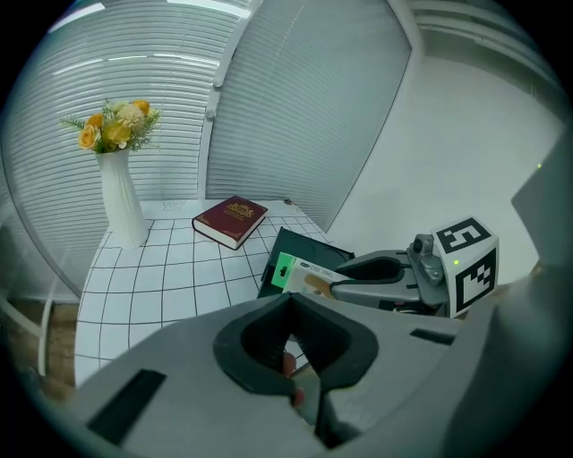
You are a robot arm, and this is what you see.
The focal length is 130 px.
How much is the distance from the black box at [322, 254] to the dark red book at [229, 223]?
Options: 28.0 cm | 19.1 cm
28.0 cm

